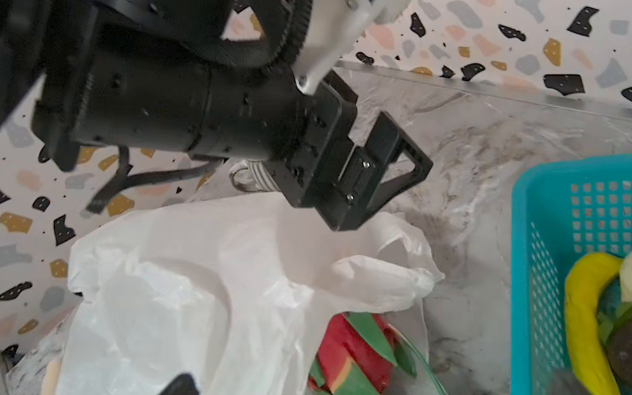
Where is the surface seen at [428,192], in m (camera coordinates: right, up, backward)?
(0.151, 0.008, -0.557)

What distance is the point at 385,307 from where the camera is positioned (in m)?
0.366

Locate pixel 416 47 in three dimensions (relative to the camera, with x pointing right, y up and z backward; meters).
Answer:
(0.182, 0.252, -0.727)

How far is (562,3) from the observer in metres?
0.489

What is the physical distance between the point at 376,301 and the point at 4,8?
295 mm

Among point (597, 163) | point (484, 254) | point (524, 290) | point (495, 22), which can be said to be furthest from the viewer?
point (495, 22)

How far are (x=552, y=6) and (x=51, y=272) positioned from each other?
2.775 feet

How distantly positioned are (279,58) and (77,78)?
0.082 m

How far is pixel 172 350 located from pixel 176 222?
0.104 meters

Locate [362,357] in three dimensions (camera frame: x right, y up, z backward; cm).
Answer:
(4.2, -12.7, -38.1)

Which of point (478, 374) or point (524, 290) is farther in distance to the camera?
point (478, 374)

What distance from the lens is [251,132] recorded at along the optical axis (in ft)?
0.744

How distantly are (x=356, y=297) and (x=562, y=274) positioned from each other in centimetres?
21.8

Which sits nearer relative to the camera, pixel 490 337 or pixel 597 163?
pixel 597 163

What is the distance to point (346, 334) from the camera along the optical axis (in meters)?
0.387

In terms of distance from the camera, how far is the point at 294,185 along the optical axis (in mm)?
247

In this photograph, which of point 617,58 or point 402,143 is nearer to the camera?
point 402,143

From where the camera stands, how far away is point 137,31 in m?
0.186

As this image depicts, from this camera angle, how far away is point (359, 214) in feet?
0.793

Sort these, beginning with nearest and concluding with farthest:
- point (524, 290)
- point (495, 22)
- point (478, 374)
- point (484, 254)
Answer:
1. point (524, 290)
2. point (478, 374)
3. point (484, 254)
4. point (495, 22)

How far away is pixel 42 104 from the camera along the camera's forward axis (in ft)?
0.647

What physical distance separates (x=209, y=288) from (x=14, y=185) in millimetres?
510

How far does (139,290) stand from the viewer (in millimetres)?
374
